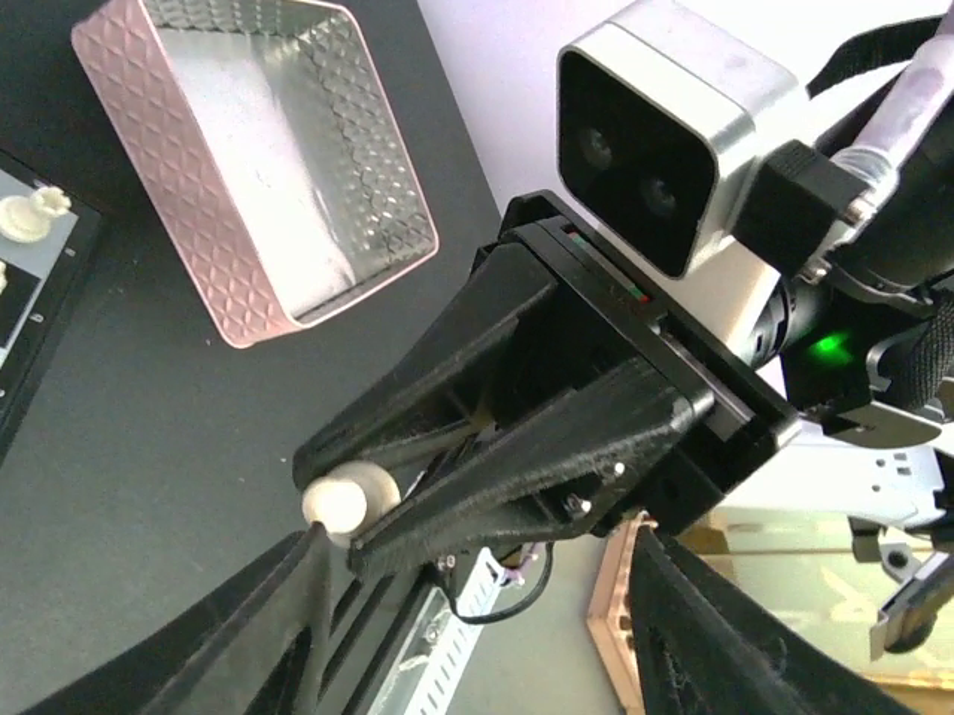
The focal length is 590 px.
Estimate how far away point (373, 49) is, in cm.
48.7
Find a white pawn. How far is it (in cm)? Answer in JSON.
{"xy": [27, 216], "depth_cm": 21.8}
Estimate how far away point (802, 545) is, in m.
3.106
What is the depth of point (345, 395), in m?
0.388
